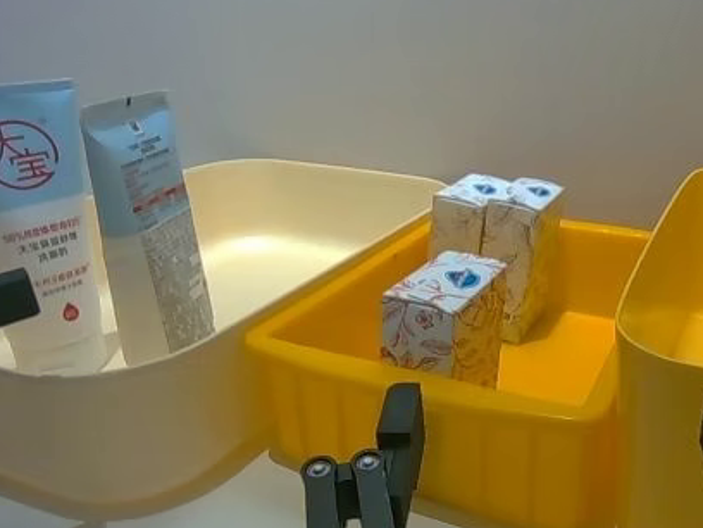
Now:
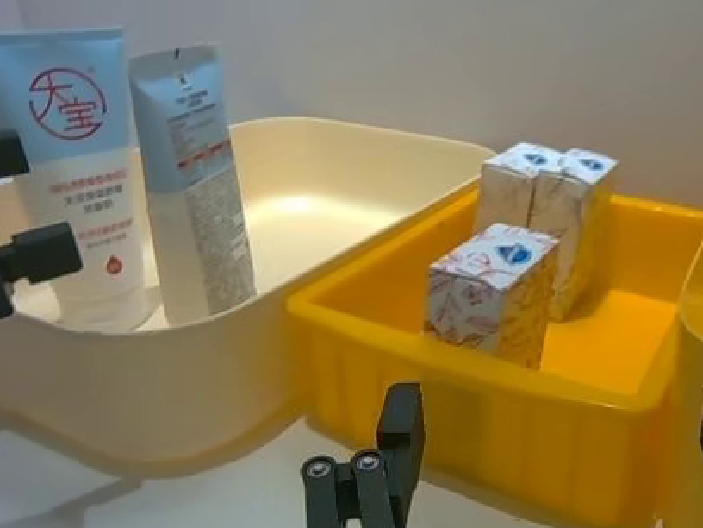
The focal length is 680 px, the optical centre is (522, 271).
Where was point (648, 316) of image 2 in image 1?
[598, 333]
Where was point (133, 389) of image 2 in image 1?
[94, 430]
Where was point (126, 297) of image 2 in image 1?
[84, 343]
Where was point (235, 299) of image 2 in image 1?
[194, 337]
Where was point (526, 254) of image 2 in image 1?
[475, 278]
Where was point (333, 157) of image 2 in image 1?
[288, 196]
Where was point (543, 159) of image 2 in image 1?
[492, 189]
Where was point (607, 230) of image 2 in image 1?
[558, 253]
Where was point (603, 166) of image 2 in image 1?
[550, 192]
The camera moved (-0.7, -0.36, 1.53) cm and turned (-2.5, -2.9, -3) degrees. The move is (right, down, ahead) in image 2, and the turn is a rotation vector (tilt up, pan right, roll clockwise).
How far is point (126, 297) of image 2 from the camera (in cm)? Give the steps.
Same point in image 1: (84, 343)
Lens distortion: small
With the camera's turn undone = (84, 343) rotated by (2.5, 2.9, 3) degrees = (130, 290)
Shift in y = 290 - 297 = -7 px, too small to triangulate
Depth: about 40.9 cm
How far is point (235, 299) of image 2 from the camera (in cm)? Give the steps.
Same point in image 1: (194, 337)
Lens distortion: small
With the camera's turn undone = (194, 337) rotated by (2.5, 2.9, 3) degrees = (234, 290)
Shift in y = 290 - 299 = -9 px, too small to triangulate
Depth: about 36.9 cm
